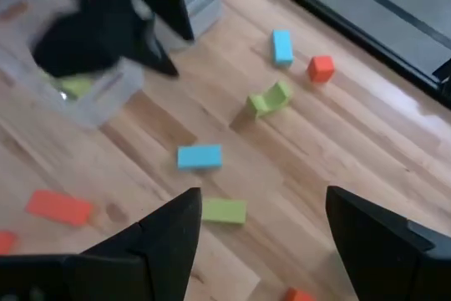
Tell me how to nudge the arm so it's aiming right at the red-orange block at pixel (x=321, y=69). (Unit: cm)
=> Right by 11.4 cm, up by 2.5 cm.
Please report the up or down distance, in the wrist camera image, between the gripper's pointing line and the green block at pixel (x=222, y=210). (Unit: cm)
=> Down by 14.6 cm.
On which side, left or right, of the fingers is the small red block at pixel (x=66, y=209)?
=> Left.
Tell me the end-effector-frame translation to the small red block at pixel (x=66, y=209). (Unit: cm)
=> Left by 23.1 cm, down by 13.1 cm, forward by 19.2 cm.
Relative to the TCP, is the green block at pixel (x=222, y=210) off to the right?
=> No.
